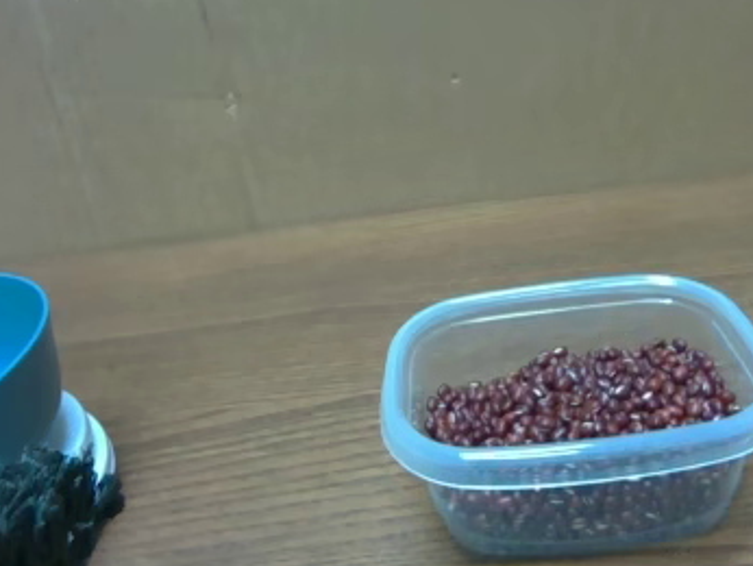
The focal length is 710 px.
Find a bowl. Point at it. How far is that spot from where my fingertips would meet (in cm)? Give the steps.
Where the fingertips would meet: at (443, 493), depth ≈ 9.5 cm
Bowl: at (621, 490), depth ≈ 26.3 cm
Forward = object depth − fingertip depth = 26.3 − 9.5 = 16.8 cm
Right of the fingertips ≈ 6.6 cm
Down from the fingertips ≈ 6.1 cm
Distance = √(forward² + right² + down²) = √(16.8² + 6.6² + 6.1²) = 19.1 cm
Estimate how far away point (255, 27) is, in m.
0.575
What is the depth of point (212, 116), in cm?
60.5
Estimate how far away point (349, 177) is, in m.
0.631
